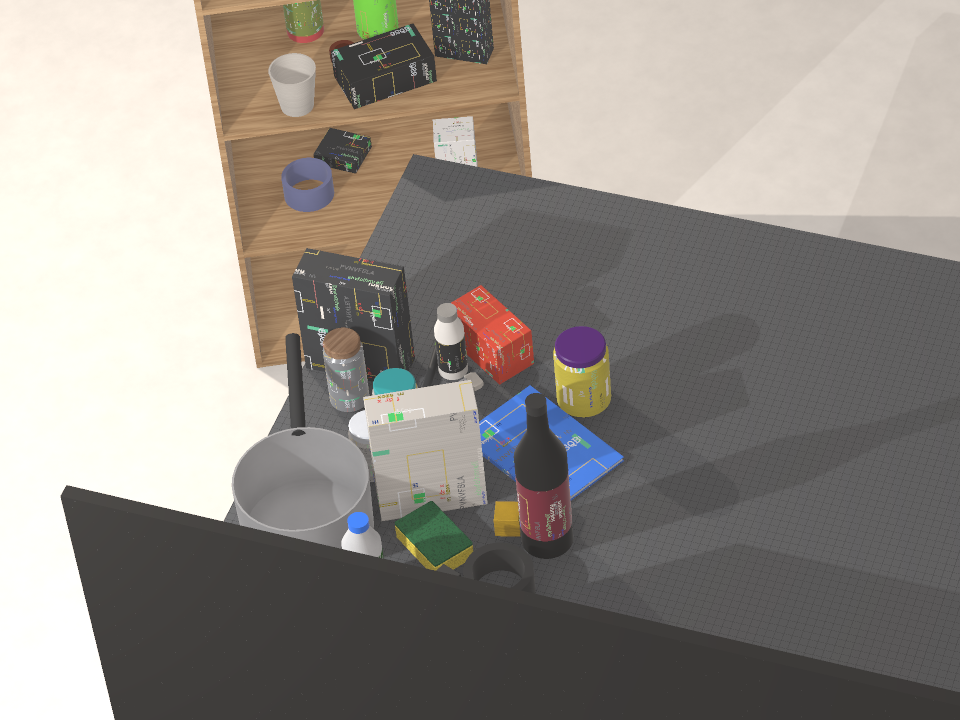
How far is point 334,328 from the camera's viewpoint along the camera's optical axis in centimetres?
521.7

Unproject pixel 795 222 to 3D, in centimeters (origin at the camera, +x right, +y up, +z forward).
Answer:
(59.7, 26.0, 652.8)

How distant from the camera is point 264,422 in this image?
20.584 ft

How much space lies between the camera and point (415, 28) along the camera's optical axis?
19.694 ft

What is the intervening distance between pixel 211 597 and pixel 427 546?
0.515 meters

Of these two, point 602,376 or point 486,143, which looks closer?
point 602,376

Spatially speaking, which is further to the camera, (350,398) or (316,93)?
(316,93)

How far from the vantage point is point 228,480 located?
6.184 metres

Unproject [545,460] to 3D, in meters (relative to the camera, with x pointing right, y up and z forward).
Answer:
(0.093, -0.142, 4.874)

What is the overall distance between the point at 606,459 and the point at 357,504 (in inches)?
15.88

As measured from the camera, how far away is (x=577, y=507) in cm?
508.1

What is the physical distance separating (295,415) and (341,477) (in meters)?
0.121

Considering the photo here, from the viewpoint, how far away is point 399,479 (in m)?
5.027

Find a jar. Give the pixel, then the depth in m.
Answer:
[582, 371], 5.122 m

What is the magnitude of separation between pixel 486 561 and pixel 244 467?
0.384 m

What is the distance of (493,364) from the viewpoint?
5238 mm

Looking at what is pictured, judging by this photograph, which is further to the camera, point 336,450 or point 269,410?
point 269,410

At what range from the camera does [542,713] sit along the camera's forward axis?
450.8 cm

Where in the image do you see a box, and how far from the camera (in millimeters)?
[354,307], 5166 millimeters
